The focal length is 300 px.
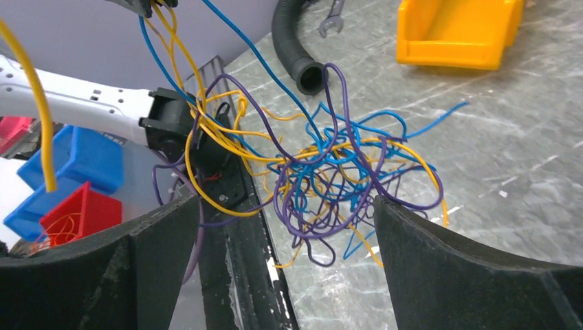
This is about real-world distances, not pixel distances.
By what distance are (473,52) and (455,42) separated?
2.3cm

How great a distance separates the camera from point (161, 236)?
0.095 metres

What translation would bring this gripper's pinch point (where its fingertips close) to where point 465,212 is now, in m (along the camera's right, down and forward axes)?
(0.179, 0.032, 0.154)

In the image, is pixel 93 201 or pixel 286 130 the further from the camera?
pixel 93 201

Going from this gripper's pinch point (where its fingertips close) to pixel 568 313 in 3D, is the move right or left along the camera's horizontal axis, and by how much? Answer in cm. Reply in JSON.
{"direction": "right", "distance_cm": 4.0}

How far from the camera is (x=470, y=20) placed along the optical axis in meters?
0.399

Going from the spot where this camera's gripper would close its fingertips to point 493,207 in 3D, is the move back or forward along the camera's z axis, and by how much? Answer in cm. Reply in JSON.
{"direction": "forward", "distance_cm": 14.4}

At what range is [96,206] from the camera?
553mm

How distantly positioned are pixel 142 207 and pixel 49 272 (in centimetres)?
58.4

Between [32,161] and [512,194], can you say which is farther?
[32,161]

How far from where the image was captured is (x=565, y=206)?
0.267 m

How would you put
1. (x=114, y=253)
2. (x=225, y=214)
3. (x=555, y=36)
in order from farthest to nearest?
(x=225, y=214), (x=555, y=36), (x=114, y=253)

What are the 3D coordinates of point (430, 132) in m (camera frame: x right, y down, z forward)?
(0.162, -0.038, 0.361)

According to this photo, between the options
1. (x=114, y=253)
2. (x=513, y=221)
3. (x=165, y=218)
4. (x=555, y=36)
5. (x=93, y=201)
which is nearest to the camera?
(x=114, y=253)

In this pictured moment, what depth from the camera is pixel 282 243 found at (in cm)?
39.1

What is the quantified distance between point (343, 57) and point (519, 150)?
29.0 cm

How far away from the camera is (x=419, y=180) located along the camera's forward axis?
34.1cm

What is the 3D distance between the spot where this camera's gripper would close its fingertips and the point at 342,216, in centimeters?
23.1

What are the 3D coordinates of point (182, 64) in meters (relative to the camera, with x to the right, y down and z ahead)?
(-0.261, -0.225, 0.678)

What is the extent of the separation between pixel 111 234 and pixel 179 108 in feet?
1.160

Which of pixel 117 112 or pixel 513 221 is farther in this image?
pixel 117 112

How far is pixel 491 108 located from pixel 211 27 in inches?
21.72

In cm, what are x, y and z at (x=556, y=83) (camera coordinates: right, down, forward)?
(27.8, -8.6, 31.6)

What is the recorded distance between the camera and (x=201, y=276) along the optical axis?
0.424m

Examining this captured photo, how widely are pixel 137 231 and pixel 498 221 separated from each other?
0.316 m

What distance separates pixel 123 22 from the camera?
1.880 feet

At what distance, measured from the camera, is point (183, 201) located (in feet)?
0.393
